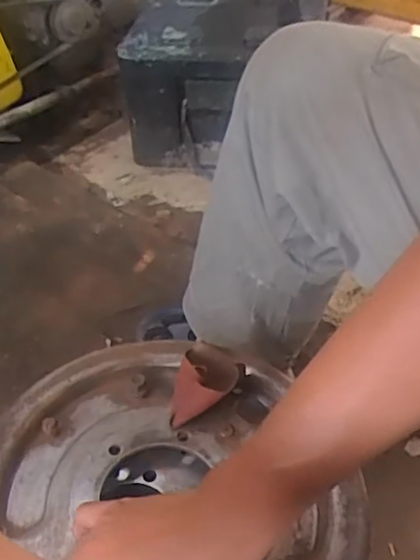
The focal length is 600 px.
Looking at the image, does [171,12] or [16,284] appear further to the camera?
[171,12]

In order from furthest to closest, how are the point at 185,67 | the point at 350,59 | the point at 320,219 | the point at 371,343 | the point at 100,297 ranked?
1. the point at 185,67
2. the point at 100,297
3. the point at 320,219
4. the point at 350,59
5. the point at 371,343

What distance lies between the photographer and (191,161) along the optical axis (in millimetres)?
1240

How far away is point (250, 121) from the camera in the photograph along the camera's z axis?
1.587 feet

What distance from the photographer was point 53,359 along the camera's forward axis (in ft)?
2.944

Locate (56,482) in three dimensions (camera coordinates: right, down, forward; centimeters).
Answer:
(-12.0, 15.9, 44.8)

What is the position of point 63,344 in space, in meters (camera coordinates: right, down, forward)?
(-0.229, 0.100, 0.915)

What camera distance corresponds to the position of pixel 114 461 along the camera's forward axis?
0.463 m

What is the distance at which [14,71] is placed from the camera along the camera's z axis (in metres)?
1.144

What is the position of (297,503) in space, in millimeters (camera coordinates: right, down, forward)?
(45, 115, 302)

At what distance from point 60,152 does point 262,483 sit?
3.681 feet

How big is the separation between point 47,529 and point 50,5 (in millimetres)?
1053

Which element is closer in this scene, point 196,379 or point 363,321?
point 363,321

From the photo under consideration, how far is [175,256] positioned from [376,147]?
640mm

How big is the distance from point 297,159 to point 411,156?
3.09 inches

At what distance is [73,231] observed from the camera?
3.552ft

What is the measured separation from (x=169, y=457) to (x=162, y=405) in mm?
44

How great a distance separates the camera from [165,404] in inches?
19.90

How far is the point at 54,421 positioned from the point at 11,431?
0.121 ft

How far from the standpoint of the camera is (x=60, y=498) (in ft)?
1.438

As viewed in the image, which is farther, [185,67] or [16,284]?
[185,67]

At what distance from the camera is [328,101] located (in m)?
0.434

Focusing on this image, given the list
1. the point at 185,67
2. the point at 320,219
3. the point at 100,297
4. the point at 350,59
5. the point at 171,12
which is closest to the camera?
the point at 350,59
